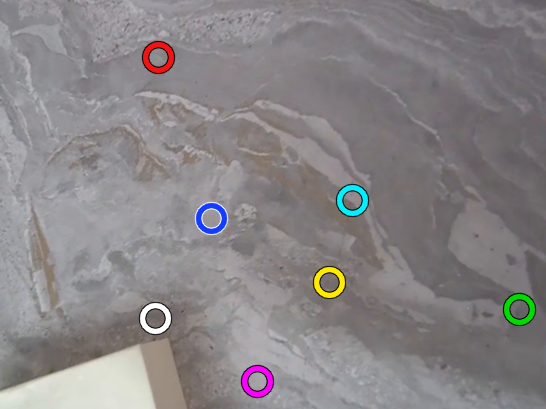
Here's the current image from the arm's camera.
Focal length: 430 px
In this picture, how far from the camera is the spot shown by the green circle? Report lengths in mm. 175
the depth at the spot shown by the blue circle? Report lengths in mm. 188
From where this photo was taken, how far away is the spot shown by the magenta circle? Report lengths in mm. 173
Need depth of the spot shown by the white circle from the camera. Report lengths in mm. 180
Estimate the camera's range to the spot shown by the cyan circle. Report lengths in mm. 187
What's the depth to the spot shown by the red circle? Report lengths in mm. 207
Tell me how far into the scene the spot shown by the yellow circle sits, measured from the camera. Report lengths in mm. 180
